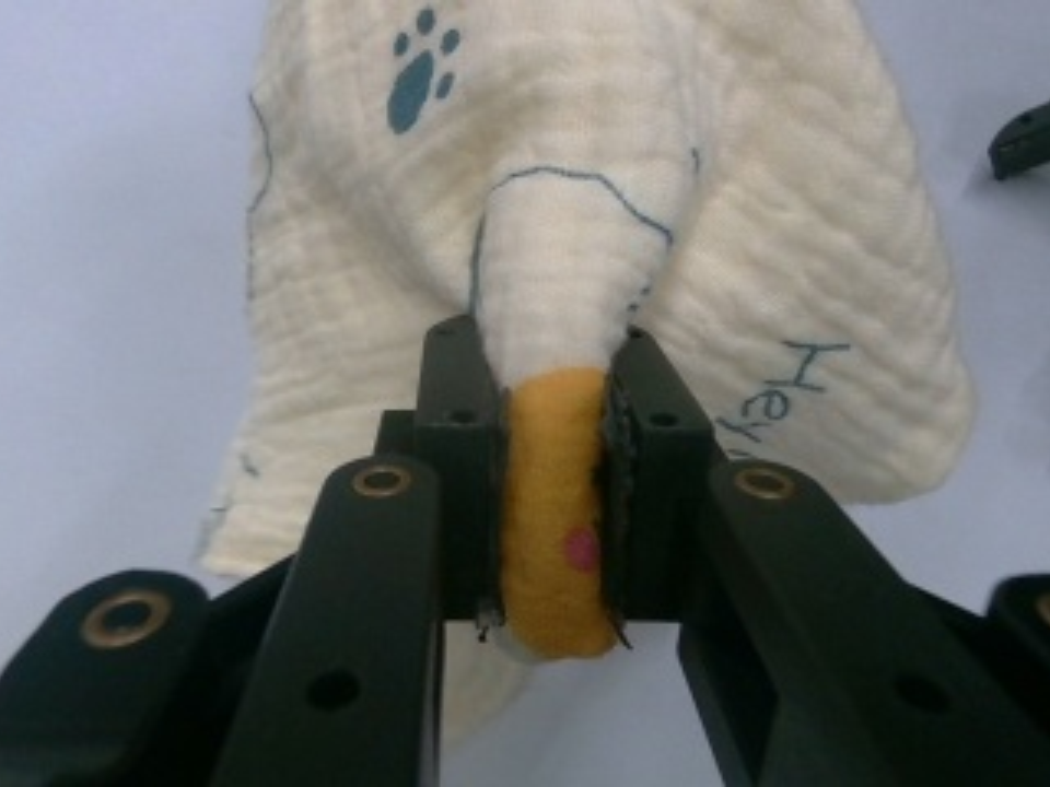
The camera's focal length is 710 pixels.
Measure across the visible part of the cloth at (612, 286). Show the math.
Actual size ≈ 13.7 cm
Opposite edges: (251, 286), (949, 286)
Size in the image = 949 − 251 = 698 px
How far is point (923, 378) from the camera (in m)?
0.131
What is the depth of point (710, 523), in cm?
7.6
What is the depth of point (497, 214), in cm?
10.5
